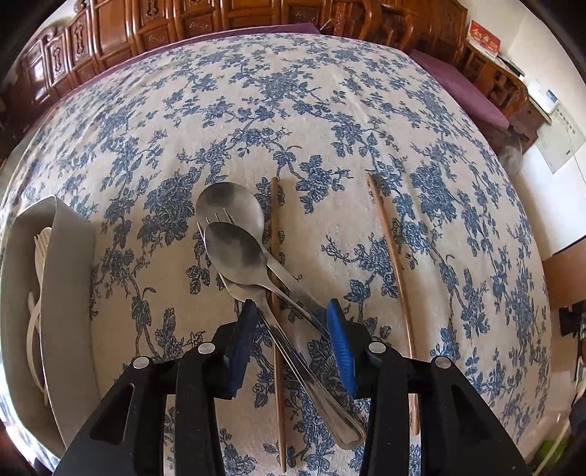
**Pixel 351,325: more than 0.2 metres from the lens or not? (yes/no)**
no

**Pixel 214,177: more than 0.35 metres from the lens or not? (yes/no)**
no

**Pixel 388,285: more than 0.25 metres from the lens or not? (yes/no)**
no

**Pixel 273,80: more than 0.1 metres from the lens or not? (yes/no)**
yes

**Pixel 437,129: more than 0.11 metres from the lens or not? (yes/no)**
yes

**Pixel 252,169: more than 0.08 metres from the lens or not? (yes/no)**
yes

